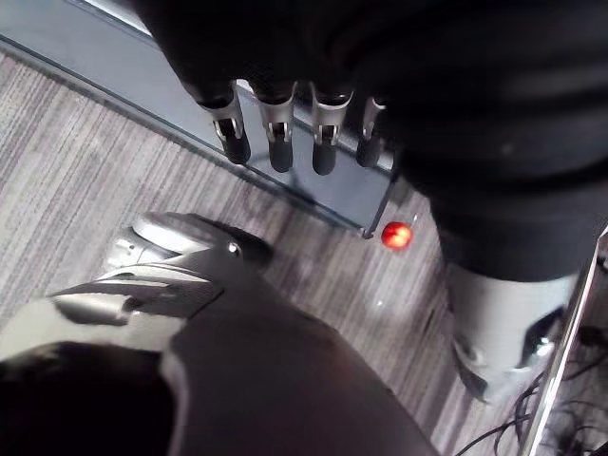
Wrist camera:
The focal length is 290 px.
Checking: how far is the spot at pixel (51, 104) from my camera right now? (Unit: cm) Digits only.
46.9
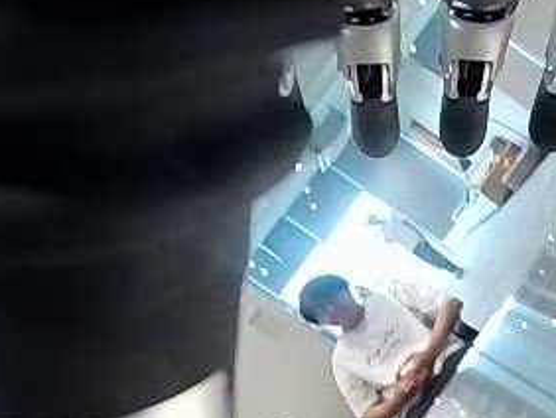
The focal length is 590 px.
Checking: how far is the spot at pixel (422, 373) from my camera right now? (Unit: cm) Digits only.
160.4
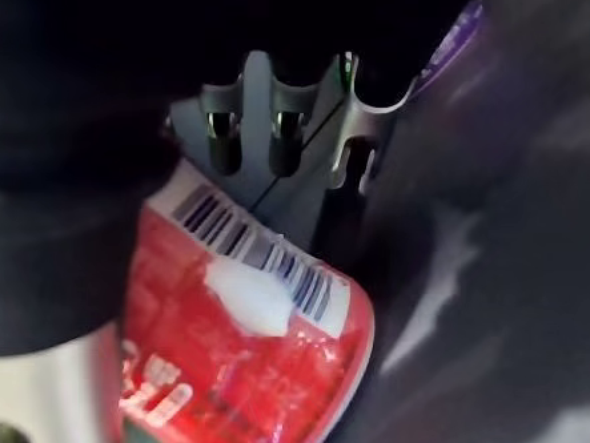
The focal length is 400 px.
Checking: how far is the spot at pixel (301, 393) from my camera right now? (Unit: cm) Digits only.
10.1
